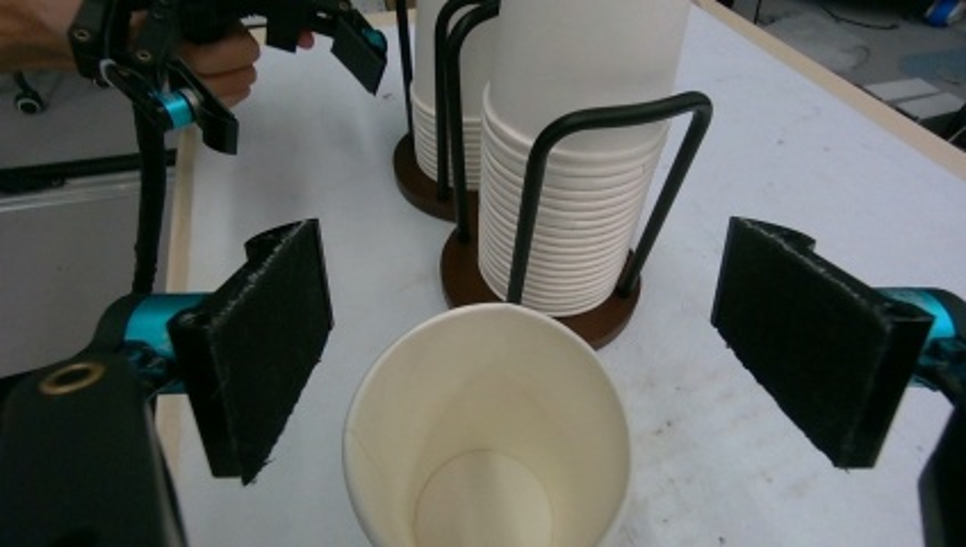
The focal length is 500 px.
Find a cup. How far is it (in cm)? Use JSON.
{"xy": [490, 429], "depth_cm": 19.5}
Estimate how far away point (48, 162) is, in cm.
134.2
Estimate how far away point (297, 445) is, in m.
0.212
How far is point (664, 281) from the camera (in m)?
0.276
